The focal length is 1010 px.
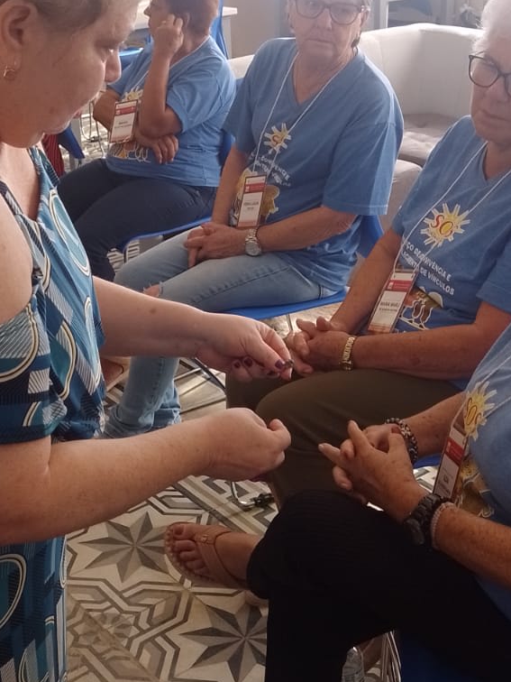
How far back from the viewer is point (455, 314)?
205 cm

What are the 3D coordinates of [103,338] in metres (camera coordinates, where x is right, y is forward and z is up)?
(-0.22, 1.48, 0.00)

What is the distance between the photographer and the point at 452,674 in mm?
1470

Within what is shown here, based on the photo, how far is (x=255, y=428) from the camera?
4.03 ft

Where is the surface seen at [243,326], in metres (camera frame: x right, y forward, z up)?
(-0.02, 1.69, 0.03)

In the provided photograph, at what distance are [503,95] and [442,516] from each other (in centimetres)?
88

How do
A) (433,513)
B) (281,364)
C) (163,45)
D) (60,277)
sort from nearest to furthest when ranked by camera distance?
1. (60,277)
2. (433,513)
3. (281,364)
4. (163,45)

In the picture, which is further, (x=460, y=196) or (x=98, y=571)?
(x=98, y=571)

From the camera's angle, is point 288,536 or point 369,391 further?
point 369,391

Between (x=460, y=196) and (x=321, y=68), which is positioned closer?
(x=460, y=196)

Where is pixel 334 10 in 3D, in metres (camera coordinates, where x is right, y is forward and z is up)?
(0.20, 2.54, 0.84)

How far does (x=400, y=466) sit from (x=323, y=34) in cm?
138

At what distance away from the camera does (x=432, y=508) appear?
1.49 metres

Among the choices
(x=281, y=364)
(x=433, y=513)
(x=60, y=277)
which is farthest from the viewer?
(x=281, y=364)

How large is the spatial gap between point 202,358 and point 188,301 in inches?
34.6

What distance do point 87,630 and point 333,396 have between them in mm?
783

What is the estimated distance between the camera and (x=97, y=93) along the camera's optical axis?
1.03m

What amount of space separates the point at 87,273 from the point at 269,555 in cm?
63

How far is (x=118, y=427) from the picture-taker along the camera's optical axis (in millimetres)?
2899

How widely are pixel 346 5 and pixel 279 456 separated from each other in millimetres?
1616

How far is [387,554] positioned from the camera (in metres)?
1.52

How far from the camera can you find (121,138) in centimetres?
337

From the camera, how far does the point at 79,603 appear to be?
2.37 m
